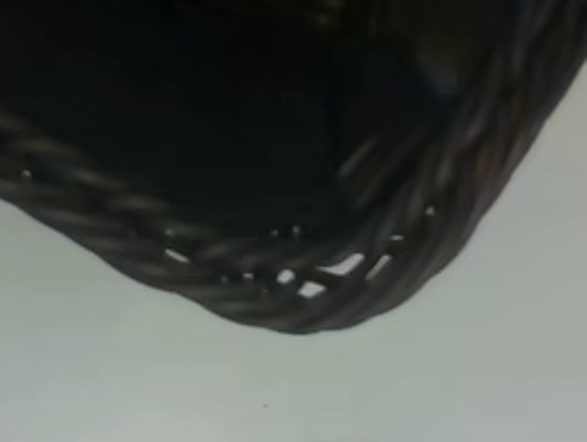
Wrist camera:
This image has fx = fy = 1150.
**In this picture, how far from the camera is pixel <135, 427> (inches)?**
~14.3 in

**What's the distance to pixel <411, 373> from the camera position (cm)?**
~36.0 cm

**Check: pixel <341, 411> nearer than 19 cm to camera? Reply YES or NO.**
NO

